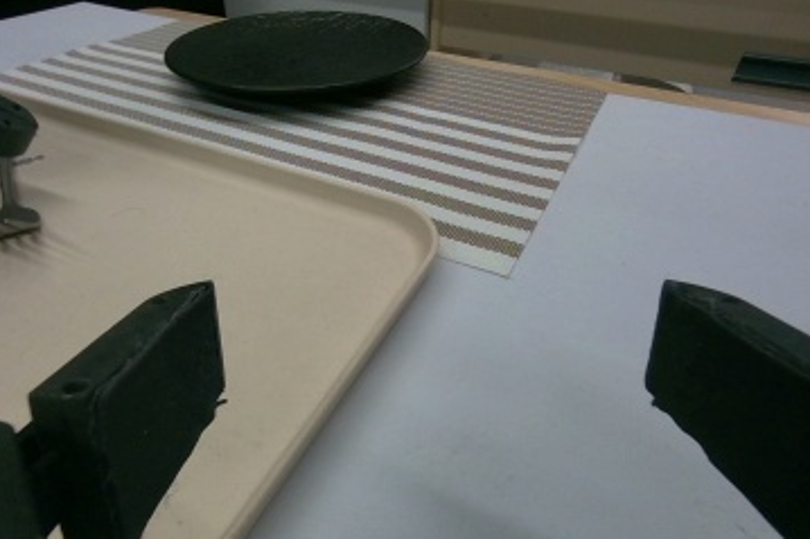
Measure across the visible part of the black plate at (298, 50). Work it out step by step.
True span: about 20.2 cm
Edge pixels: (165, 52), (425, 52)
Span in the image = 425 - 165 = 260 px
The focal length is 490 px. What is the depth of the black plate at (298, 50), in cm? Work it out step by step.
Depth = focal length * true span / span in the image = 490 * 20.2 / 260 = 38.1 cm
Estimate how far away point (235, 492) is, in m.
0.141
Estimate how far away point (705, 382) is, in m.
0.084
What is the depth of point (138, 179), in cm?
27.0
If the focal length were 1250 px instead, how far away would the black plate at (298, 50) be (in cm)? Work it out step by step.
Depth = focal length * true span / span in the image = 1250 * 20.2 / 260 = 97.1 cm
